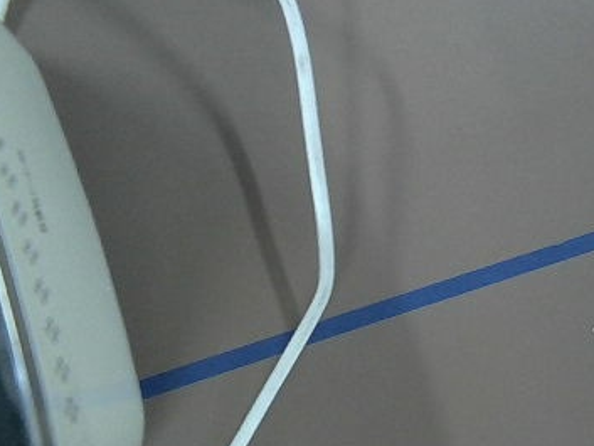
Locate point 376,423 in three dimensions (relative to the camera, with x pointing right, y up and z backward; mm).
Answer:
(41, -103, -396)

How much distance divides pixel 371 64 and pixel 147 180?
13.4cm

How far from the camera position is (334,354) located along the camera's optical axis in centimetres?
40.2

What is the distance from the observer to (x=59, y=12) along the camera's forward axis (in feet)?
1.40

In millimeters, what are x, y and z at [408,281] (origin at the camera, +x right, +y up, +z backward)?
(59, -31, -408)

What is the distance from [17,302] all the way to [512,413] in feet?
0.87

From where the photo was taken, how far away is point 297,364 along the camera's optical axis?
40.0 centimetres

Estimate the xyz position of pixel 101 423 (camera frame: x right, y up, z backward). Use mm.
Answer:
(-72, -74, -293)

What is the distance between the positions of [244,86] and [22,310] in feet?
0.72

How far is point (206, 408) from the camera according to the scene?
397 mm

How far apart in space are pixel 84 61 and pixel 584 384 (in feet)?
1.03

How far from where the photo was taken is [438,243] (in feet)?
1.35

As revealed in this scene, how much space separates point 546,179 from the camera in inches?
16.46

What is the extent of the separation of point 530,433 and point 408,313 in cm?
9.0

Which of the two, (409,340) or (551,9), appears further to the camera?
(551,9)

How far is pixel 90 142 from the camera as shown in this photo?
41.8 centimetres

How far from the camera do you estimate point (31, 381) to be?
8.94 inches

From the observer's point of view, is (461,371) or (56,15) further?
(56,15)

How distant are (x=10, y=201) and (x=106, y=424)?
9.5cm

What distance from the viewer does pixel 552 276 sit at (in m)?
0.41

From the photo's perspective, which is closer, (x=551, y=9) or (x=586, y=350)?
(x=586, y=350)
